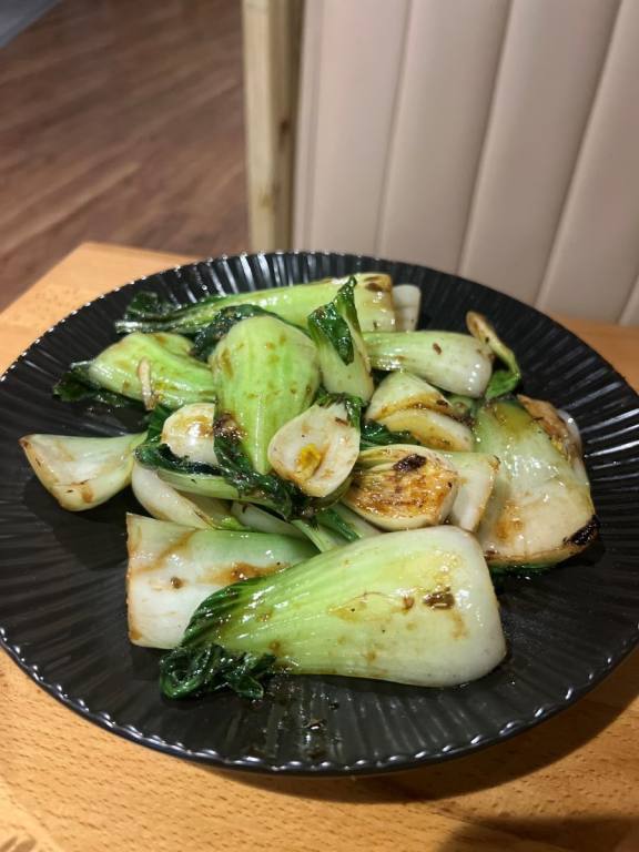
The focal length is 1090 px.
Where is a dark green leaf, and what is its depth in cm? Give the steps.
Position in the image: (213, 671)
Endpoints: (160, 672), (272, 669)
Size in pixels = √((272 - 160)² + (672 - 669)²) = 112 px
Actual size ≈ 3.6 cm
Distance = focal length × actual size / size in pixels = 1090 × 3.6 / 112 = 35.0 cm
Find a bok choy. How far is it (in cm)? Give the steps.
Position in the image: (348, 620)
Endpoints: (155, 640), (495, 597)
Size in pixels = √((495 - 155)² + (640 - 597)²) = 343 px
Actual size ≈ 11.0 cm
Distance = focal length × actual size / size in pixels = 1090 × 11.0 / 343 = 35.0 cm
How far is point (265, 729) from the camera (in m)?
0.34
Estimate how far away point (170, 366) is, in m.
0.44
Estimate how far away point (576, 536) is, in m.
0.38
